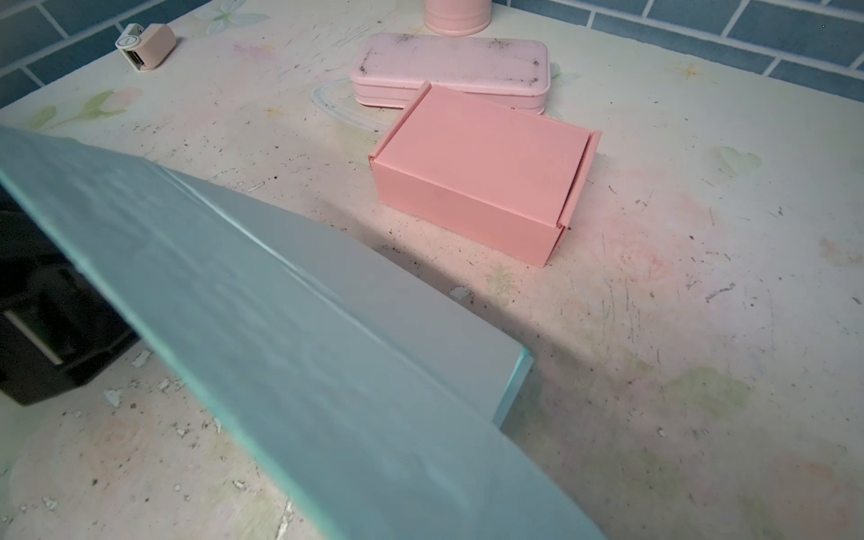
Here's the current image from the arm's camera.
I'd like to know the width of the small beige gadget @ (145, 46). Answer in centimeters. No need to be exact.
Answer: 6
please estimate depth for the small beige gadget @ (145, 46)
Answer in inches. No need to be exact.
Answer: 15
